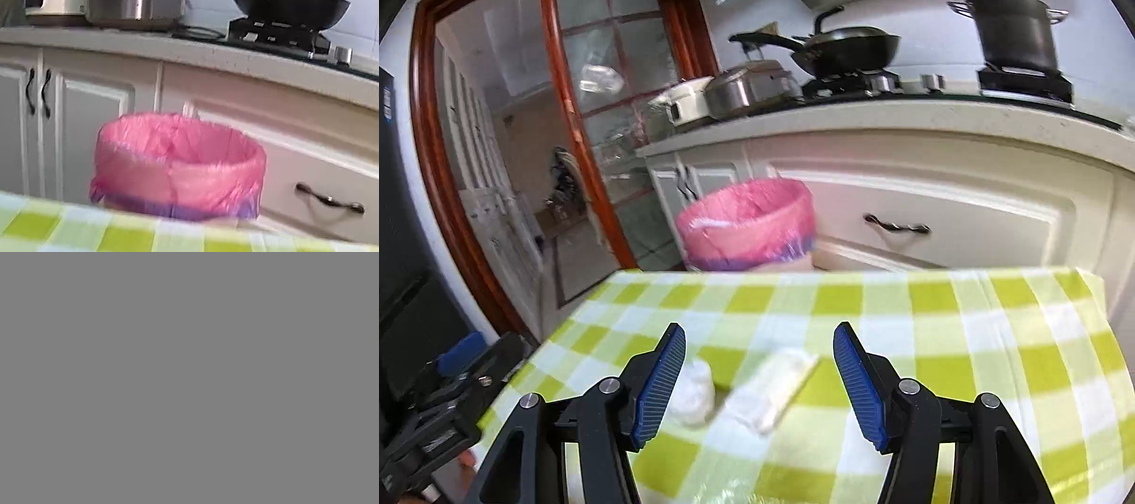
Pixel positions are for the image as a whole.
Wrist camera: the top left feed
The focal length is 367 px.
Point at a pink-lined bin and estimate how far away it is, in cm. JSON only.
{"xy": [181, 167], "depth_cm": 42.6}
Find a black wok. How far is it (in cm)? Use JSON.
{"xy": [287, 4], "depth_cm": 66.7}
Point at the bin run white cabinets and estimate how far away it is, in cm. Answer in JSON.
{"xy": [352, 170], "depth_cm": 52.1}
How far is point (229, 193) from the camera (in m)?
0.454
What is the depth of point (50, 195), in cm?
105.6
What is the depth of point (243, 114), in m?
0.622
